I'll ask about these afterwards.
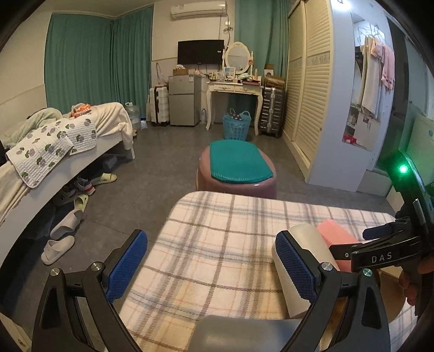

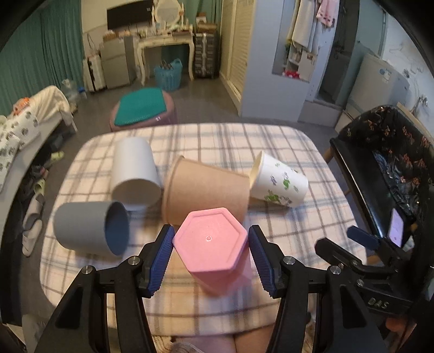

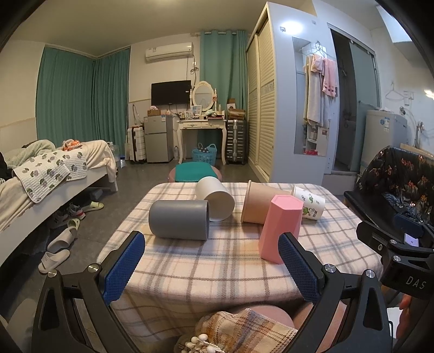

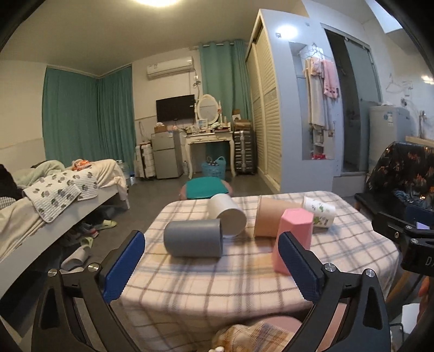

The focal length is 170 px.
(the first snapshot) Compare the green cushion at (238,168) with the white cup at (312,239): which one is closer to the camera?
white cup

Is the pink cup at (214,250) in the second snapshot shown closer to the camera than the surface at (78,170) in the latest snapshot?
yes

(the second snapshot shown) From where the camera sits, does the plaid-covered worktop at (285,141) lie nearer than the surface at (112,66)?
yes

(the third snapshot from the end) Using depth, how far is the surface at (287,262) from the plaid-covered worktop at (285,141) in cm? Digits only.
34.2

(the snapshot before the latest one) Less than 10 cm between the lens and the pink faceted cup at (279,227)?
no

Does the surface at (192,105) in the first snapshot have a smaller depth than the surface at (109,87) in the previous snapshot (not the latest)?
yes

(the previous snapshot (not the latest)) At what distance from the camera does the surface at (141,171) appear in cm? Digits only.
237.4

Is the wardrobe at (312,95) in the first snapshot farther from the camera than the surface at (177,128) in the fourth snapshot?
no

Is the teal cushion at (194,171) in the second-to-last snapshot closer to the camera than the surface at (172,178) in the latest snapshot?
yes

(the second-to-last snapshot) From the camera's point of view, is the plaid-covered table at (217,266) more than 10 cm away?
yes

